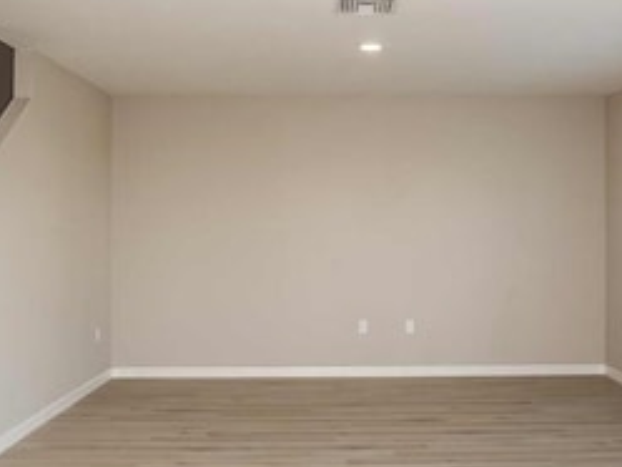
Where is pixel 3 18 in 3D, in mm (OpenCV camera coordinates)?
(-1686, -1189, 4596)

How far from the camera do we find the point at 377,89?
677 centimetres

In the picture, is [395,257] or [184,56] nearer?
[184,56]

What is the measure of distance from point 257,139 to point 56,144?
1.93 metres

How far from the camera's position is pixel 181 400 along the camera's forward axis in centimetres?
637

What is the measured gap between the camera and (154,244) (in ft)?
23.9

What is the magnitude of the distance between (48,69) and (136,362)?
2.82 metres

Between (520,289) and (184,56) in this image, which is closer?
(184,56)

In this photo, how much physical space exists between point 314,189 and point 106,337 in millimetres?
2229

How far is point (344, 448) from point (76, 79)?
346cm

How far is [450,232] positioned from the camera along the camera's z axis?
7213 millimetres

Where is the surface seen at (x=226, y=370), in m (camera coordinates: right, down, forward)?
(-0.73, 1.22, 7.29)

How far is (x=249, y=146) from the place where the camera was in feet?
23.9

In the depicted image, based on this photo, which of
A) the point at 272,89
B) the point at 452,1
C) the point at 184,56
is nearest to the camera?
the point at 452,1

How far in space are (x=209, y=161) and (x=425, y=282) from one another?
222cm

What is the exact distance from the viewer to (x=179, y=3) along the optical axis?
13.8 feet

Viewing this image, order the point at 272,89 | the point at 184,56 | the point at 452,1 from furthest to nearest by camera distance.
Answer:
the point at 272,89
the point at 184,56
the point at 452,1

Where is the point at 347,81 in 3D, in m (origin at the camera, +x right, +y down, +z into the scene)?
(0.30, -1.21, 6.41)

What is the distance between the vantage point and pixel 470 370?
7.21 m

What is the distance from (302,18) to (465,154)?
3114 mm

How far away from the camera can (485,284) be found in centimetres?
721

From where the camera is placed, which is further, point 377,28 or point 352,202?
point 352,202

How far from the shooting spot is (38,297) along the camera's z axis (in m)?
5.59
